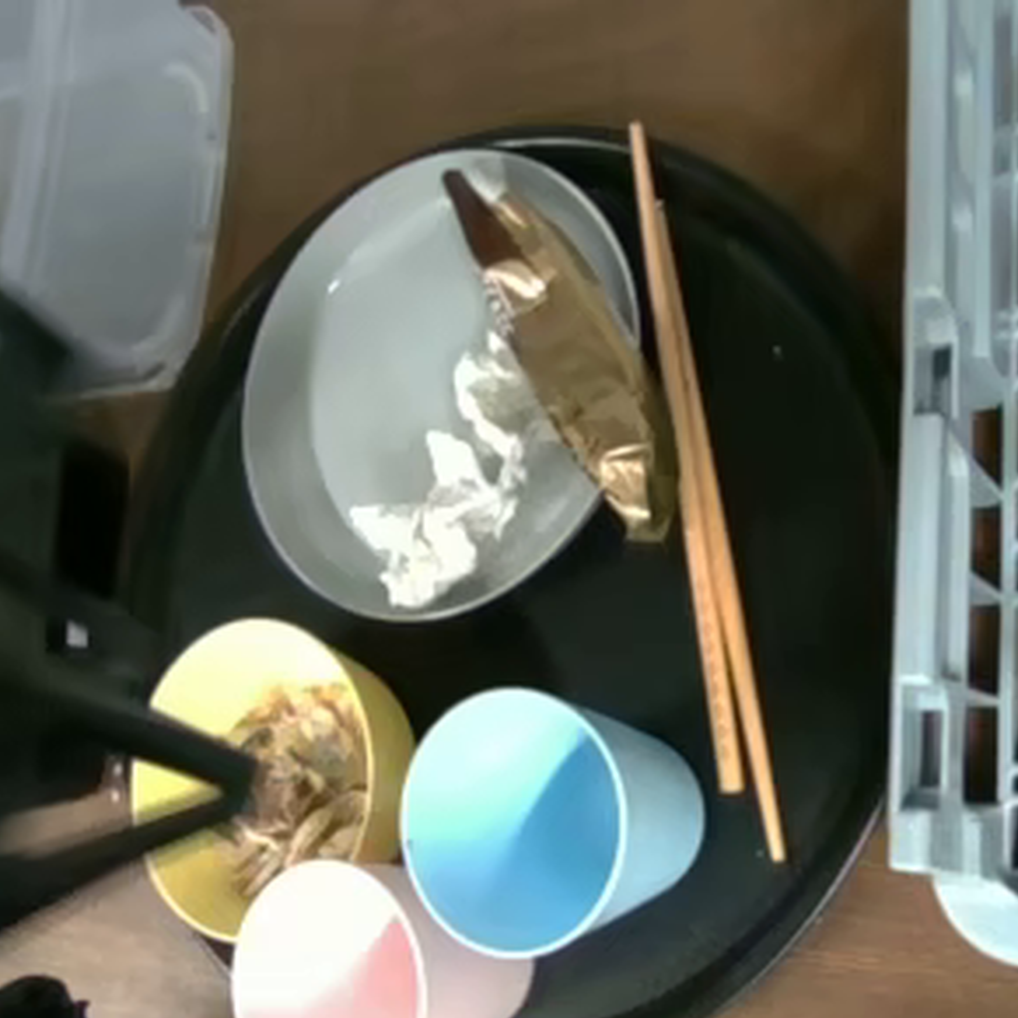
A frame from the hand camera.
What's the gold foil wrapper's width?
1. 0.06 metres 2. 0.04 metres 3. 0.10 metres 4. 0.17 metres
Answer: 2.
Next, the distance between the blue cup seen at [550, 802] and the gold foil wrapper seen at [582, 365].
1. 0.15 metres 2. 0.29 metres
Answer: 1.
